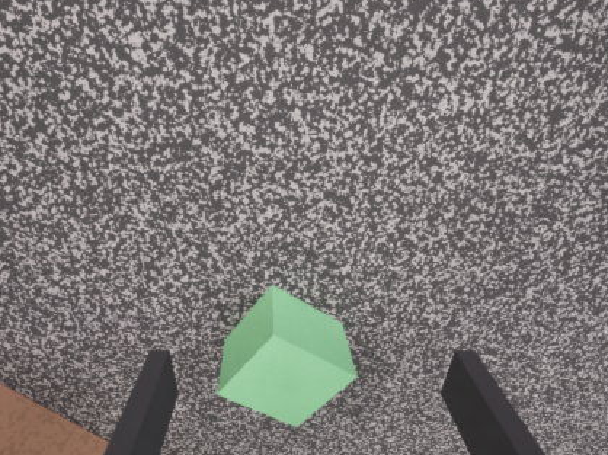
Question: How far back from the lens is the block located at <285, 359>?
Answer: roughly 8.8 centimeters

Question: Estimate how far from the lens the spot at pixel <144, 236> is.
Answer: roughly 9.0 centimeters

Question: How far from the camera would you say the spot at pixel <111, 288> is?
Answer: roughly 9.7 centimeters

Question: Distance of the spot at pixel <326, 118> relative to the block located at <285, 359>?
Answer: roughly 6.4 centimeters

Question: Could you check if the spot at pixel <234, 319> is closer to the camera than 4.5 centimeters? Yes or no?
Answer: no

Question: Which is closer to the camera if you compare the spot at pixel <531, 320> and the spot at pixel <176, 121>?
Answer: the spot at pixel <176, 121>

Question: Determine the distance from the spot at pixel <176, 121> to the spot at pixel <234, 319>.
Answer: roughly 6.4 centimeters

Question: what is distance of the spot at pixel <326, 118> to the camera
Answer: roughly 8.1 centimeters

